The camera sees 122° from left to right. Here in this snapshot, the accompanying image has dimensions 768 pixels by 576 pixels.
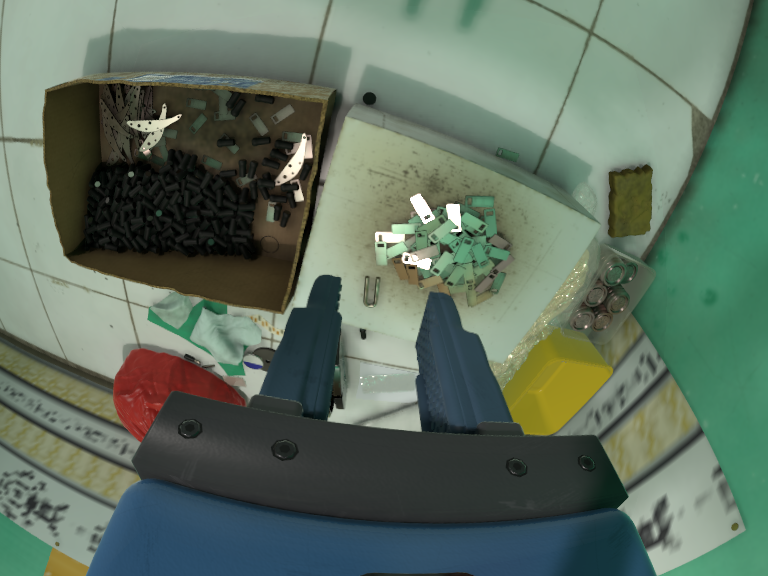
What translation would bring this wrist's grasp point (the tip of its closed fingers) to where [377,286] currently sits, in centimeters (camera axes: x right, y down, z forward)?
(-0.6, -1.2, 24.6)

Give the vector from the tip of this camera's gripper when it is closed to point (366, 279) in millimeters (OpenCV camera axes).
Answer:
(-18, -20, 241)

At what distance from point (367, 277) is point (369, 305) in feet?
0.128

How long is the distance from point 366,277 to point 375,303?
37mm

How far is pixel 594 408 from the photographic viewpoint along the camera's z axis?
537mm

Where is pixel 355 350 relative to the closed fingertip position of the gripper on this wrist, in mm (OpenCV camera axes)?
(-48, 98, 464)

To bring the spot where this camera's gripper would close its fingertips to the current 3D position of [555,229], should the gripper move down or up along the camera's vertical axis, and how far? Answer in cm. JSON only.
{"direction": "up", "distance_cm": 7.4}

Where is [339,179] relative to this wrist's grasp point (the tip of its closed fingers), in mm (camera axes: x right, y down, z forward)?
(-41, -114, 179)

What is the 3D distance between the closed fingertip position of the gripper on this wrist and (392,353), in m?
0.479

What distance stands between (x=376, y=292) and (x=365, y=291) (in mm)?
12

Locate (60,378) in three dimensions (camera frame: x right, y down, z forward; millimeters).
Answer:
(-862, 241, 663)

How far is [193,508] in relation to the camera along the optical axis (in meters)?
0.041

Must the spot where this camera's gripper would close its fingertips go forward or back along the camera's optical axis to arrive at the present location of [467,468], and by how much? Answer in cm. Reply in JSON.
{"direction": "back", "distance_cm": 9.4}

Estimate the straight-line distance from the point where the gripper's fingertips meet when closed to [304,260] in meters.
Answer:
0.251

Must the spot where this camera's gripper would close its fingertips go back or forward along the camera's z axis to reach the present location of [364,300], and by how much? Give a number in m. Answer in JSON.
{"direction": "forward", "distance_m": 0.259}

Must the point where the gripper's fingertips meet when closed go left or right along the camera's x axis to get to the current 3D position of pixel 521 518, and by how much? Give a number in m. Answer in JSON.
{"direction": "right", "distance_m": 0.026}

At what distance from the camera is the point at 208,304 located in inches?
22.04

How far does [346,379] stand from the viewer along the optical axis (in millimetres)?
665

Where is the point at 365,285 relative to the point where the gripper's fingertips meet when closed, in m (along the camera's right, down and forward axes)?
(-0.019, -0.013, 0.246)

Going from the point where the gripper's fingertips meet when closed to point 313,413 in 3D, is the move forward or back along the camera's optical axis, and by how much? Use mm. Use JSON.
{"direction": "back", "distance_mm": 75}
